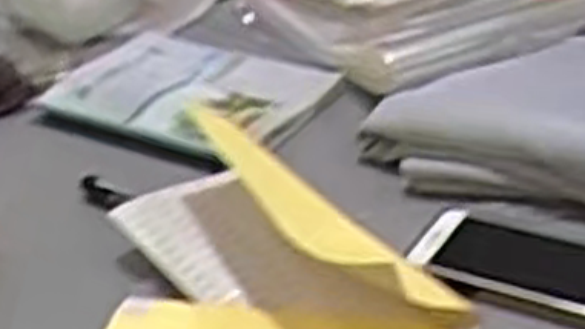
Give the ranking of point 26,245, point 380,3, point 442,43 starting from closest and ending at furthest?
point 26,245 → point 442,43 → point 380,3

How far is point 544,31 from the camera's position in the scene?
867 mm

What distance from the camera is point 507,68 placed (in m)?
0.838

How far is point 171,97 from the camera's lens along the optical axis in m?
0.884

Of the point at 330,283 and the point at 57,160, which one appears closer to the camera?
the point at 330,283

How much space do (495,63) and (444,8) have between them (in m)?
0.123

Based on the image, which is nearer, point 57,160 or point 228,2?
point 57,160

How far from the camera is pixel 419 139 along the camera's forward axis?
77.3 cm

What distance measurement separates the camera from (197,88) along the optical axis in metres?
0.900

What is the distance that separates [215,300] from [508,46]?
31.6 centimetres

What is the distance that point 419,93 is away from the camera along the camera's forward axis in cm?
82.4

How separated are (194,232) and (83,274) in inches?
3.00

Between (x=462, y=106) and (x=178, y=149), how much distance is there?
20.3cm

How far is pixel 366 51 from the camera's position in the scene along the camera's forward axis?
2.833 ft

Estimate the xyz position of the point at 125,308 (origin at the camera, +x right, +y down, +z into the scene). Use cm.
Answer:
(-9.6, 8.3, 68.1)

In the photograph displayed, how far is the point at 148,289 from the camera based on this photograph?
696 mm

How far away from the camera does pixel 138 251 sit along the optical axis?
0.725 meters

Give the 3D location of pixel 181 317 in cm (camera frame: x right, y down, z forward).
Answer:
(-6.3, 8.7, 67.1)

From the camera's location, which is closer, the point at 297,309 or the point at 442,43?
the point at 297,309

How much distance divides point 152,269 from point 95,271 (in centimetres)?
5.2

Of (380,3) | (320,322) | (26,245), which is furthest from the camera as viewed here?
(380,3)

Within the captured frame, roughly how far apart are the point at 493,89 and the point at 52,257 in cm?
32.2

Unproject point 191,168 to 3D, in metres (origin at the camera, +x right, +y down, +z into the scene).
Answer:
(-0.071, 0.003, 0.820)
